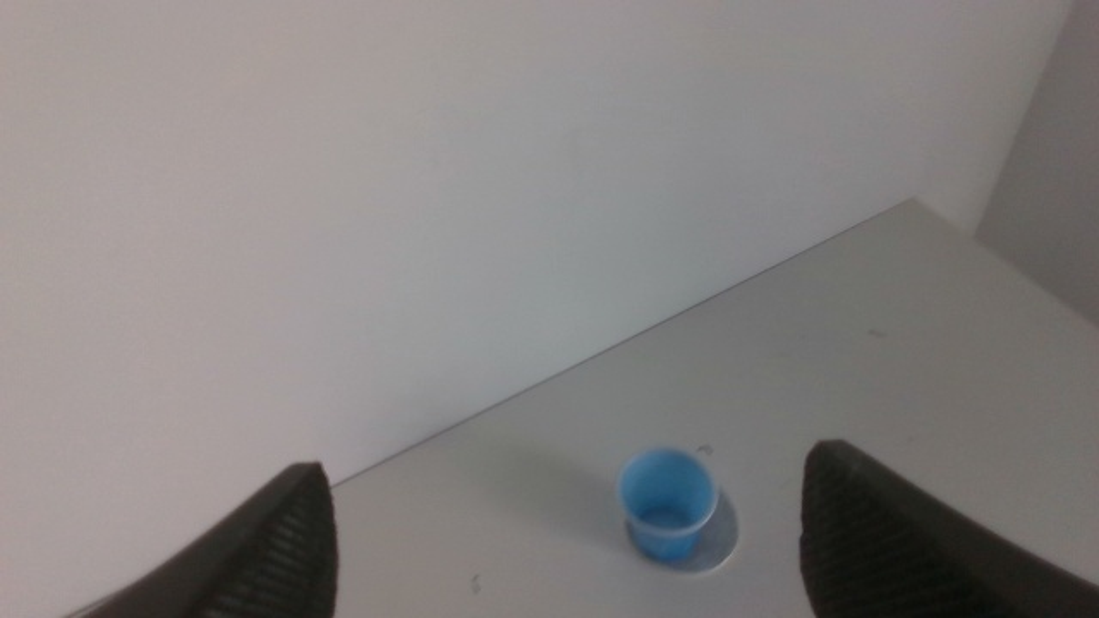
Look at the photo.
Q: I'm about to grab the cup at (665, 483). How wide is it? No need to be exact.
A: Around 73 millimetres, I'd say.
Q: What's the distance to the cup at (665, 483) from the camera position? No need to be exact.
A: It's roughly 628 millimetres from the lens.
